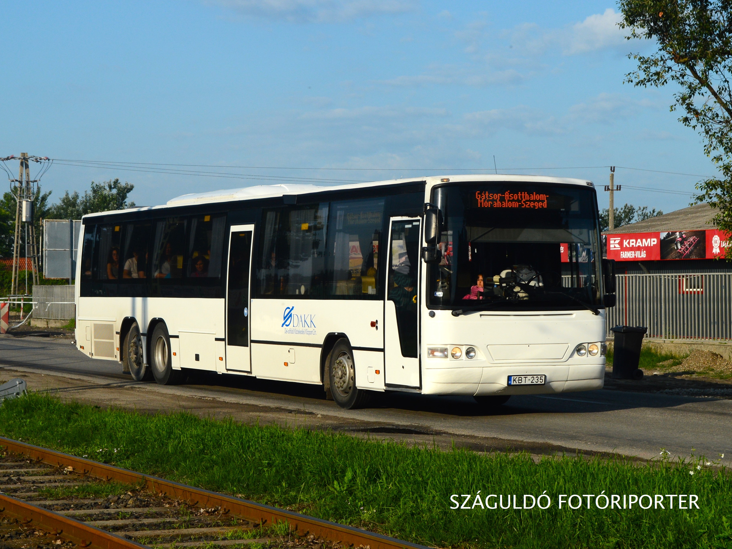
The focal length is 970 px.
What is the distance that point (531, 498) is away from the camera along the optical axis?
260 inches

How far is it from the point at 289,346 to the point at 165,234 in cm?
444

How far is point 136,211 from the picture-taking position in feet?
62.9

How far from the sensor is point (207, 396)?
634 inches

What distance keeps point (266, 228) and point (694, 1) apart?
351 inches

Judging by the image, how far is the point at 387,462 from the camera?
8119 mm

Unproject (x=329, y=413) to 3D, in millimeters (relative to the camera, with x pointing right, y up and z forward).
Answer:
(-510, -1919, 13411)

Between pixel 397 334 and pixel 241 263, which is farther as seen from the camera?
pixel 241 263

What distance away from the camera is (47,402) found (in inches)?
522

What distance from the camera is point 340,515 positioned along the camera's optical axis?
6.85m

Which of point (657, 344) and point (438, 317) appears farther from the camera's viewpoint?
point (657, 344)

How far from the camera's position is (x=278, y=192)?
15896 mm

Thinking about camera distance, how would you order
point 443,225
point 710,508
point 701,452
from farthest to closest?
point 443,225, point 701,452, point 710,508

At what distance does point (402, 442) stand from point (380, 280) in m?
3.85

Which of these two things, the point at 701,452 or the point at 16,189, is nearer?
the point at 701,452

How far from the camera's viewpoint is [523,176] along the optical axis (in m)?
12.8

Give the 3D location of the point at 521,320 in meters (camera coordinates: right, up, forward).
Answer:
(2.01, -0.59, 12.58)

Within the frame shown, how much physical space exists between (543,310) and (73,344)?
80.8 ft

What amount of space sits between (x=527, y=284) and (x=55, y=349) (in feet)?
70.3

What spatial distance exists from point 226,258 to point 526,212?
5.88m

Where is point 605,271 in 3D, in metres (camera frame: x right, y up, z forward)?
(3.20, 0.04, 13.05)

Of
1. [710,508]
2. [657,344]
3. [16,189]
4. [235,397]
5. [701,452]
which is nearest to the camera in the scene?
[710,508]

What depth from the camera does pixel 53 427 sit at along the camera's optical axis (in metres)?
11.3
